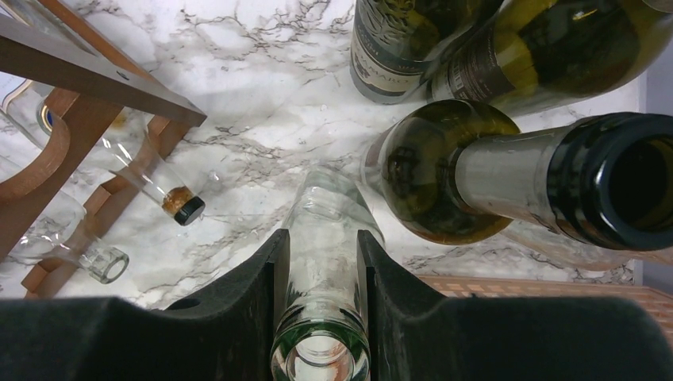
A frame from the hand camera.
What's the camera depth reading for the point at <140, 298>? (Unit: inches)
=> Maybe 14.3 inches.
I need to know if the point at <432, 124> is closer than 3.2 inches to the camera. Return a boolean.
=> False
What distance is the point at <487, 215> from the camera at? (Unit: inches)
=> 6.3 inches or so.
distance from camera to the point at <142, 101>? (Unit: inches)
=> About 9.4 inches.
Given the point at <182, 163> and the point at <228, 314>, return the one farther from the camera.
=> That's the point at <182, 163>.
What is the distance between the camera and the point at <326, 105>? (Unit: inches)
=> 13.7 inches from the camera.
How far are the point at <326, 105> and the point at <140, 298> from each other? (Unit: inches)
=> approx 11.1 inches
How far would I have to move to get from the point at <228, 314> to the point at <142, 101> in a straight line? (Unit: inches)
=> About 8.8 inches apart.
